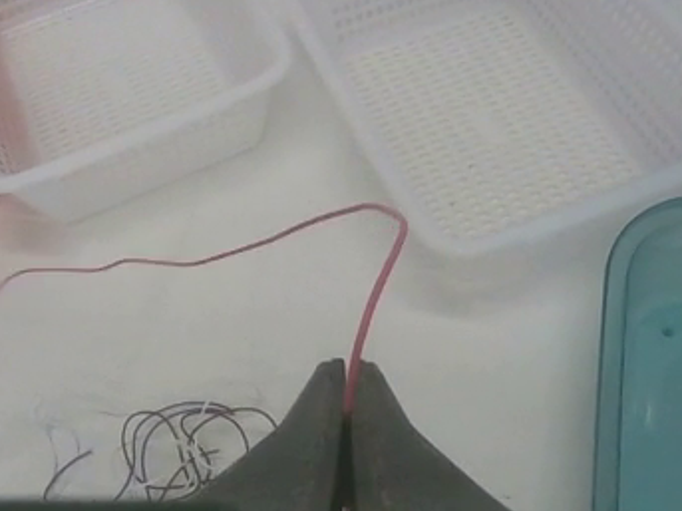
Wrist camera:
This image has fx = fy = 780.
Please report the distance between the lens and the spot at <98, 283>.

approx. 629 millimetres

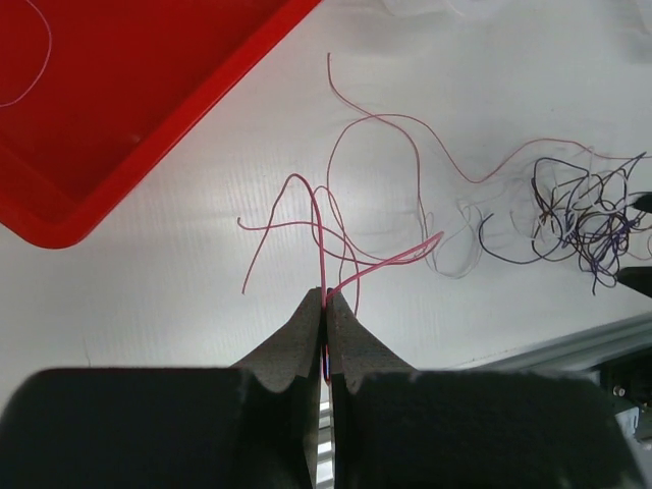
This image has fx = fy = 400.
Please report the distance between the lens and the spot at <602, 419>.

approx. 30 millimetres

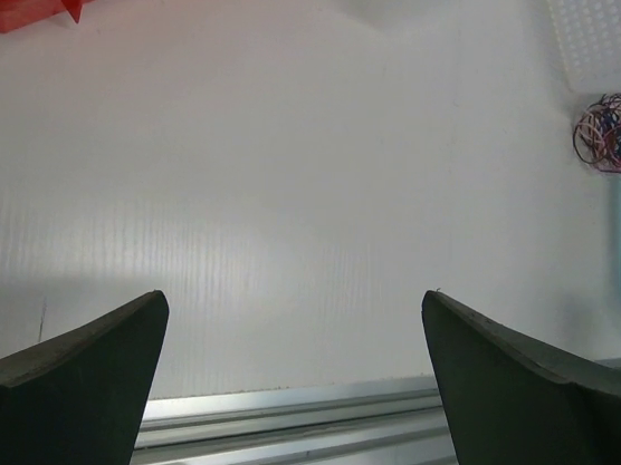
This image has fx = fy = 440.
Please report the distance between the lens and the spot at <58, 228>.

approx. 251 millimetres

